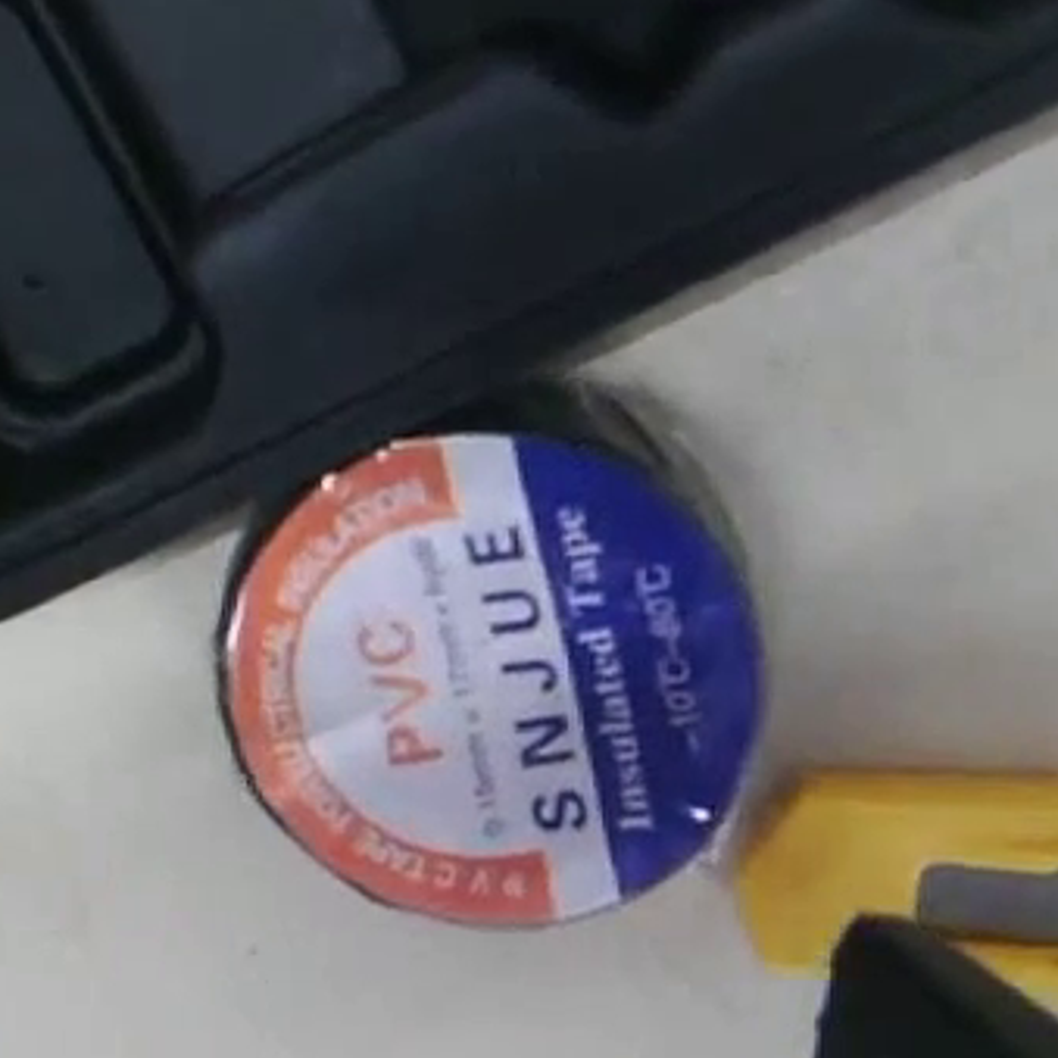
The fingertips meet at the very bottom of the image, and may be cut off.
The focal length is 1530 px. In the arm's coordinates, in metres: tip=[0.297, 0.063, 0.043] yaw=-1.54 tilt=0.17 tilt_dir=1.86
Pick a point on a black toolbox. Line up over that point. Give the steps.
Black toolbox: pixel (54, 241)
Where the gripper would land: (384, 824)
Gap right in the picture: about -0.035 m
Gap up in the picture: about 0.052 m
Picture right, in the arm's axes = (cos(yaw), sin(yaw)) = (cos(-1.54), sin(-1.54)) = (0.031, -1.000)
Picture up, in the arm's axes = (-sin(yaw), cos(yaw)) = (1.000, 0.031)
Move = gap right * picture right + gap up * picture up = -0.035 * (0.031, -1.000) + 0.052 * (1.000, 0.031) = (0.051, 0.037) m
Goal = tip + move = (0.297, 0.063) + (0.051, 0.037) = (0.348, 0.100) m
Length of the move = sqrt(0.051^2 + 0.037^2) = 0.063 m
Lined up already (within 0.02 m)? 0.063 >= 0.02, so no
